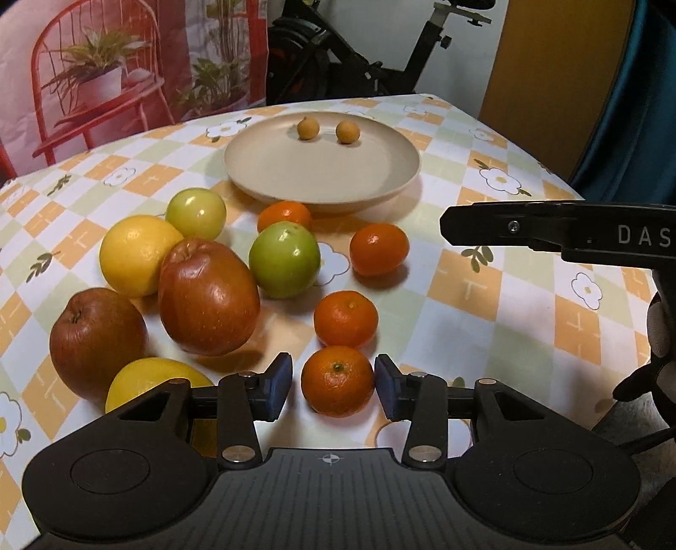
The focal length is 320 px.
How far is the spot at pixel (313, 42) from me, looking through this camera? Tell me briefly.
It's roughly 0.963 m from the lens.

Please tell me the depth of the spot at pixel (200, 92) as seen from the camera. Tell me briefly.
That's 0.870 m.

Depth to the spot at pixel (318, 387), please. Tell me briefly.
I'd estimate 0.137 m.

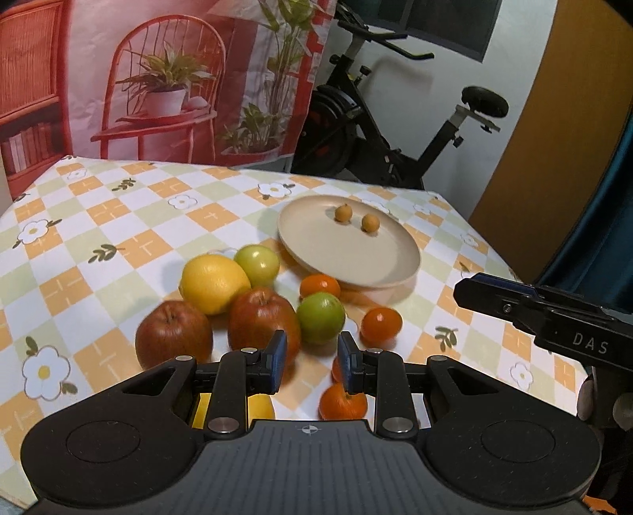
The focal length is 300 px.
How far is the spot at pixel (258, 14) from me, looking through this camera? Tell me briefly.
It's roughly 0.725 m from the lens.

Please tell me the depth of the spot at pixel (415, 163) as seen from the camera. Tell me briefly.
That's 1.156 m.

Depth to the spot at pixel (529, 144), please. Tell me briefly.
I'd estimate 0.616 m.

